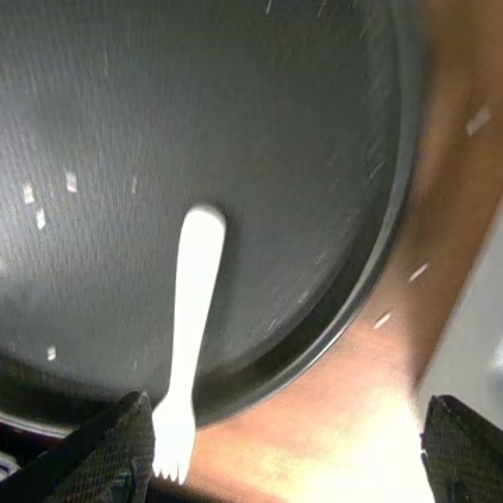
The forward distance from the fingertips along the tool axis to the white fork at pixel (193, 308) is 13.1 centimetres.
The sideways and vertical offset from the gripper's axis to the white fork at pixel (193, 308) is 5.0 centimetres to the left and 5.4 centimetres down.
